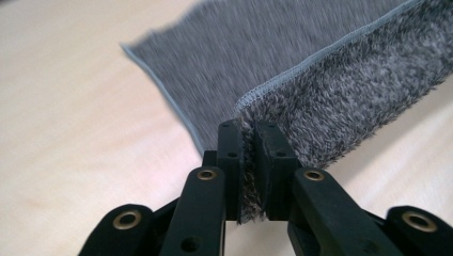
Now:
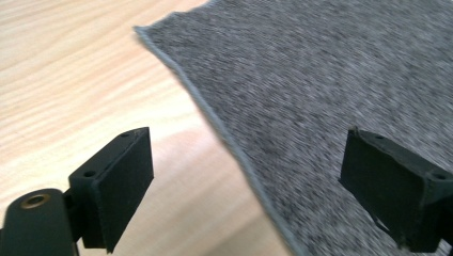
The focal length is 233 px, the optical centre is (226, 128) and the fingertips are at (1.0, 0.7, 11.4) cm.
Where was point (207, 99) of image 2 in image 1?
[170, 91]
